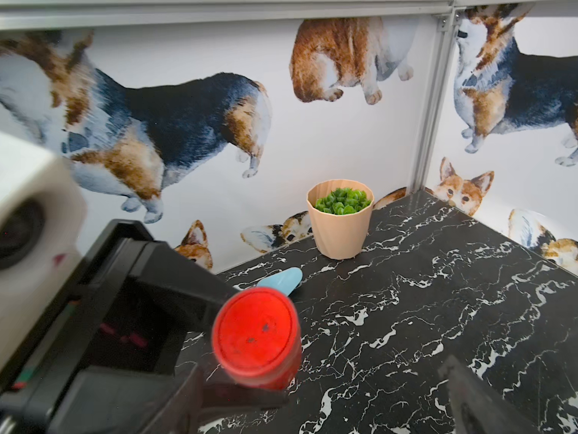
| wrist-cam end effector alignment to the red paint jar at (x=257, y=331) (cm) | left: 2.6, up: 1.5 |
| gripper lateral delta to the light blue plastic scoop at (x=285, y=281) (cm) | left: 8.1 |
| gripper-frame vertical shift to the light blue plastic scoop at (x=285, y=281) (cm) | down: 20.5 |
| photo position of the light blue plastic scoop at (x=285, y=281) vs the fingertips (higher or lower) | higher |
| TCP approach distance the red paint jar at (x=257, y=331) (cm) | 0.6 |
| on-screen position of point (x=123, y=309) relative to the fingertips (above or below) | above |
